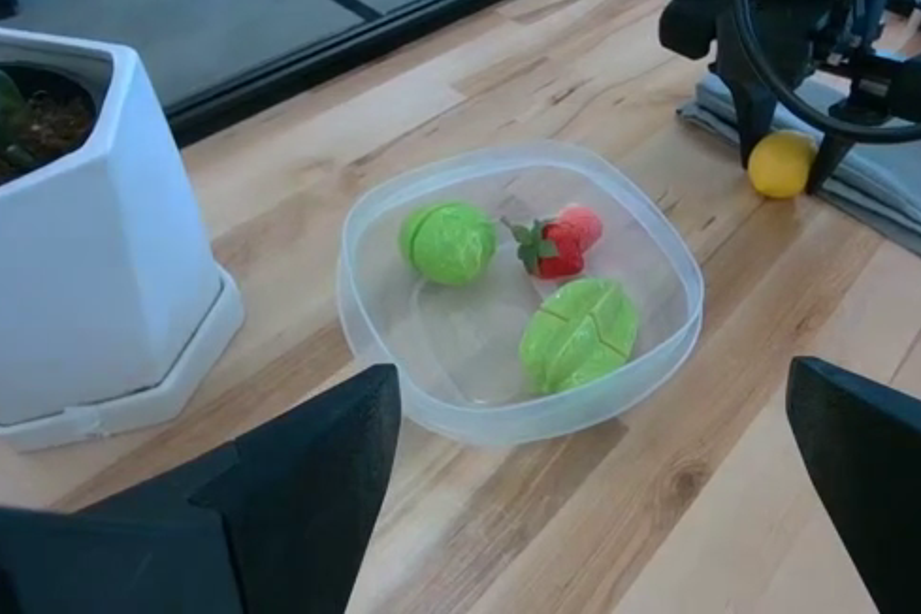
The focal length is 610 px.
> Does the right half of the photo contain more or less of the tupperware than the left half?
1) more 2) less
1)
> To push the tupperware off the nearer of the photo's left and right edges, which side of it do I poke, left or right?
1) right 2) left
2)
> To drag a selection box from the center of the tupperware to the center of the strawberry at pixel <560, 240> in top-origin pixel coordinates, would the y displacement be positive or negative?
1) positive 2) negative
2)
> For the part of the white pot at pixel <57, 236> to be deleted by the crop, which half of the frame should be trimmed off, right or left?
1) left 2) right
1)
